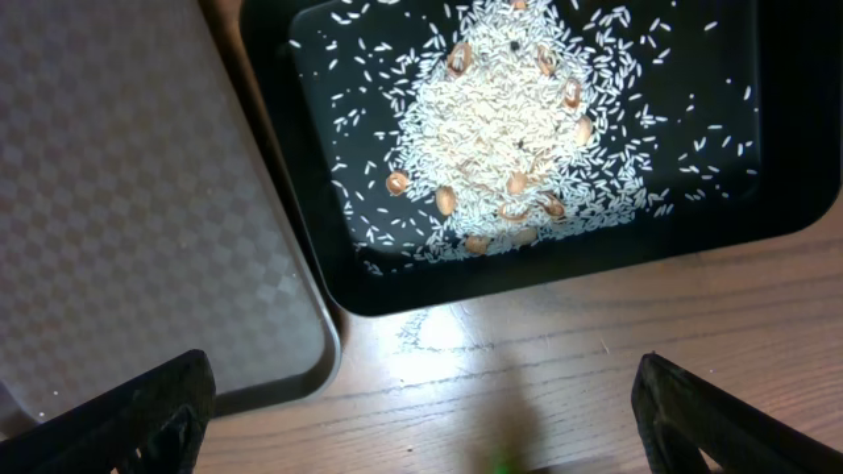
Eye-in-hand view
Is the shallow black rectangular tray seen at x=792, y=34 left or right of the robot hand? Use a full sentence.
To bring the tool in line with the shallow black rectangular tray seen at x=792, y=34, nudge it right.

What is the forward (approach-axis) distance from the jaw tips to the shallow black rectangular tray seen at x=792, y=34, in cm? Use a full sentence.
Ignoring sideways offset, the shallow black rectangular tray seen at x=792, y=34 is ahead of the fingertips along the tool axis by 16.3 centimetres.

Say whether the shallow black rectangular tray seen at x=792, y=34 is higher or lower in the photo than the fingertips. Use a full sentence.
In the photo, the shallow black rectangular tray seen at x=792, y=34 appears higher than the fingertips.

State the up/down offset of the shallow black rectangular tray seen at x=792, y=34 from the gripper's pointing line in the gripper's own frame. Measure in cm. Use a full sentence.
In the end effector frame, the vertical misalignment between the approach axis and the shallow black rectangular tray seen at x=792, y=34 is 7.4 centimetres up.

